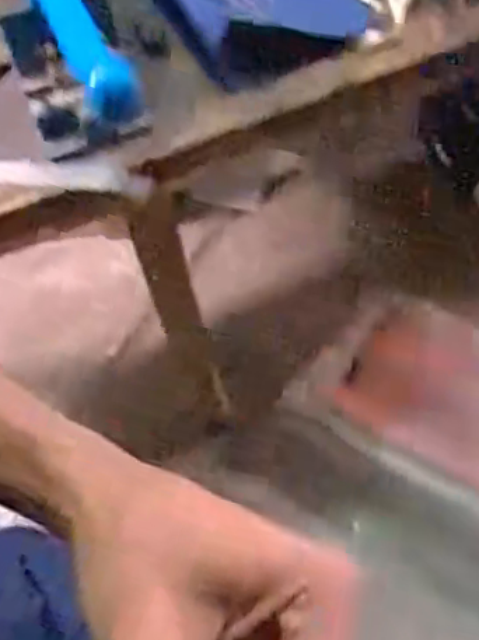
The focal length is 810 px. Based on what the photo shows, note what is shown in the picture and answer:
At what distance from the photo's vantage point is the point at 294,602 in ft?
0.813

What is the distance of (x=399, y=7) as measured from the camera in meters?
0.849

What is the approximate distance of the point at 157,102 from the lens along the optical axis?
1.009 meters

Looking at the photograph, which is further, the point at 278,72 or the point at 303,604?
the point at 278,72

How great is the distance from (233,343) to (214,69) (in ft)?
2.115

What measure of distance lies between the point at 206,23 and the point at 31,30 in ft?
0.672

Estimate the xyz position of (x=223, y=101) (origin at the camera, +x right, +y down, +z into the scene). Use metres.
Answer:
(-0.020, -0.268, 0.967)

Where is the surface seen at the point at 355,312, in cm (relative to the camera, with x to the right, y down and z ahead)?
(20.7, -1.4, 144.0)

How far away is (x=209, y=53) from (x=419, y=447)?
72.6 centimetres

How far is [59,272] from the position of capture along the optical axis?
1.627 metres

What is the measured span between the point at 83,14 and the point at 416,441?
2.716 ft

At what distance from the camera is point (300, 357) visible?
4.745ft

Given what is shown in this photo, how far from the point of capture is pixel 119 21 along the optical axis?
3.149 ft

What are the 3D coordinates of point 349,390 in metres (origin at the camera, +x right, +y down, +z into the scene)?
(0.188, 0.117, 1.385)

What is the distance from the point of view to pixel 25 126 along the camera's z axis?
0.822 m

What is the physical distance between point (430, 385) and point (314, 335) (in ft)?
0.751

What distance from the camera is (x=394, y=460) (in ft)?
4.396

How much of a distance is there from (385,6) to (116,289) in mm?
904

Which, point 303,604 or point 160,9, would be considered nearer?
point 303,604

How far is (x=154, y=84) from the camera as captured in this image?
99.8 centimetres
